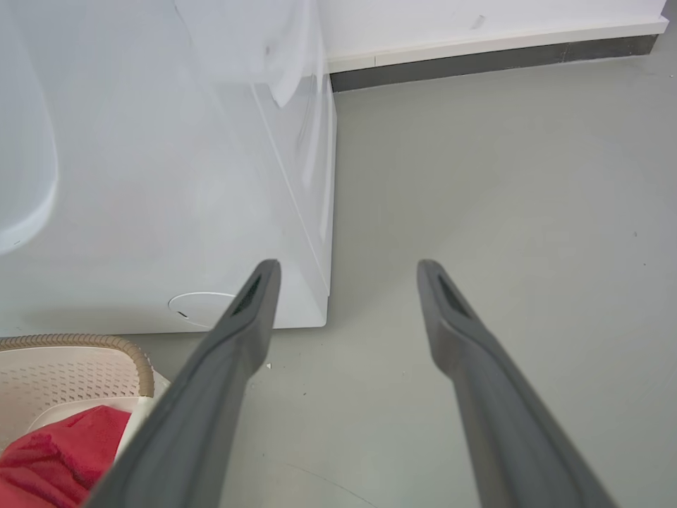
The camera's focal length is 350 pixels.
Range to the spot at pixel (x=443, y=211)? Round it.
55 cm
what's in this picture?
Two grey gripper fingers point over a plain floor, with a white appliance that looks like a washing machine at upper left and a basket holding red fabric at lower left.
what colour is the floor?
The floor is grey.
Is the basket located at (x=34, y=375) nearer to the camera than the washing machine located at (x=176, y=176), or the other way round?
The washing machine
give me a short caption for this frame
Gripper over a laundry area floor
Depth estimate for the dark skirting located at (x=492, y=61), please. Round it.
73 cm
